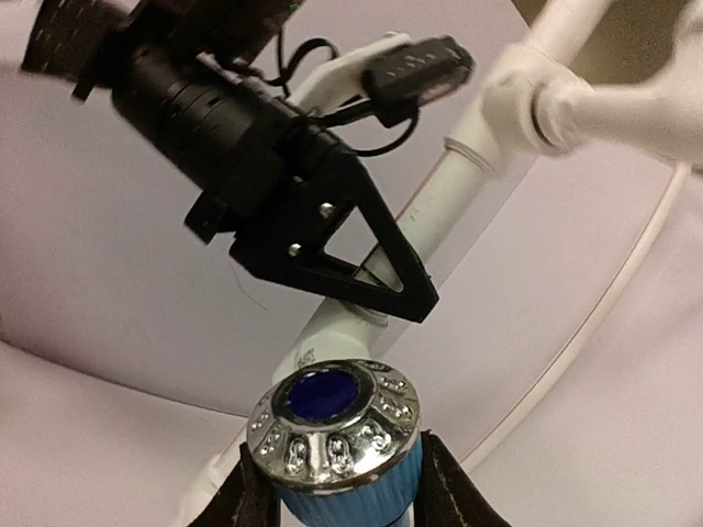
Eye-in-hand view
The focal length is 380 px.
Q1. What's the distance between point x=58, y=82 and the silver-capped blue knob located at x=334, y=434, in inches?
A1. 20.9

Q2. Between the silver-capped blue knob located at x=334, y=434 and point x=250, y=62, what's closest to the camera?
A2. silver-capped blue knob located at x=334, y=434

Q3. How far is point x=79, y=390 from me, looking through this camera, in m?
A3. 0.502

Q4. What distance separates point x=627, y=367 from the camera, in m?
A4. 0.451

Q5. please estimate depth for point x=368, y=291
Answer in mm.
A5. 161

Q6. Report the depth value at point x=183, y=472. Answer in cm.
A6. 51.6

